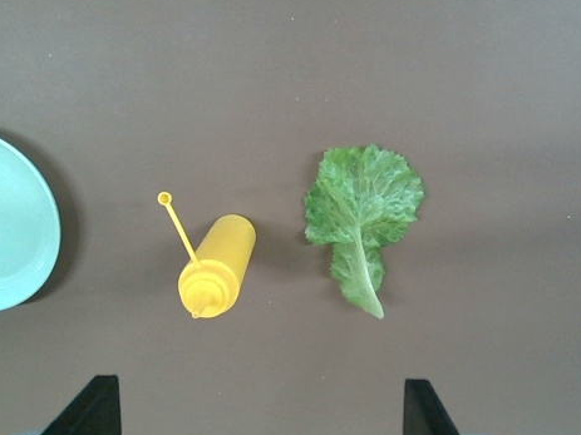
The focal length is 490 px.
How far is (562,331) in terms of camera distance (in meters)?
0.529

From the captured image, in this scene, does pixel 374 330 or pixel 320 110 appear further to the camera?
pixel 374 330

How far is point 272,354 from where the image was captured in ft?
1.799

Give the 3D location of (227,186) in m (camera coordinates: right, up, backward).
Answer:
(-0.064, 0.032, -0.499)

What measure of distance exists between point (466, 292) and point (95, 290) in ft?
1.323

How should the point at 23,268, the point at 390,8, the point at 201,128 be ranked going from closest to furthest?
1. the point at 390,8
2. the point at 201,128
3. the point at 23,268

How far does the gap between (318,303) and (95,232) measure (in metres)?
0.249

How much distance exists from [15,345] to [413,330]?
45.1cm

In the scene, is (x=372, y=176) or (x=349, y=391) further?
(x=349, y=391)

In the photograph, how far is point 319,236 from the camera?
49.7 cm

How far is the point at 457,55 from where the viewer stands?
0.458 meters

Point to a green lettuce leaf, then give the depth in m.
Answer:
(362, 212), 0.481 m

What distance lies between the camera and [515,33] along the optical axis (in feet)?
1.480

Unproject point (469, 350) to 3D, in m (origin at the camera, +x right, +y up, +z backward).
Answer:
(0.201, -0.149, -0.539)

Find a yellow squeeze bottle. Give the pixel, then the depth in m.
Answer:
(217, 267), 0.368 m

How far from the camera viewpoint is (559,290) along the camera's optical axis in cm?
51.6

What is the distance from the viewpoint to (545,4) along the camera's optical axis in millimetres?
444

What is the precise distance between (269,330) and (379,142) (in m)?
0.237

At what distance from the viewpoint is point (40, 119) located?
0.488 m
